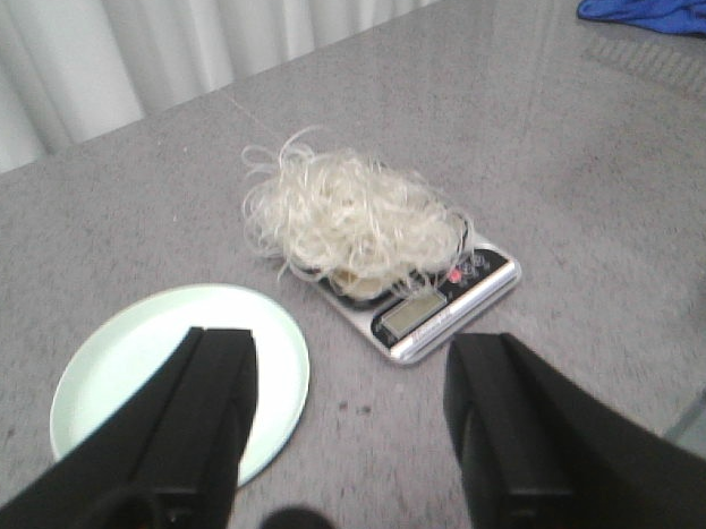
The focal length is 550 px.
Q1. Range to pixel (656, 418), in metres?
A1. 0.398 metres

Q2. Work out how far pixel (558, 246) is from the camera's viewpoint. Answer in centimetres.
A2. 51.7 centimetres

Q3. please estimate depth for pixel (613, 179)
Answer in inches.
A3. 22.8 inches

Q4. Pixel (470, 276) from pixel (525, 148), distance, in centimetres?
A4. 23.0 centimetres

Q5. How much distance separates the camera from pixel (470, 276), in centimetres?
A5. 46.7 centimetres

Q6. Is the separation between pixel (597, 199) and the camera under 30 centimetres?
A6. nope

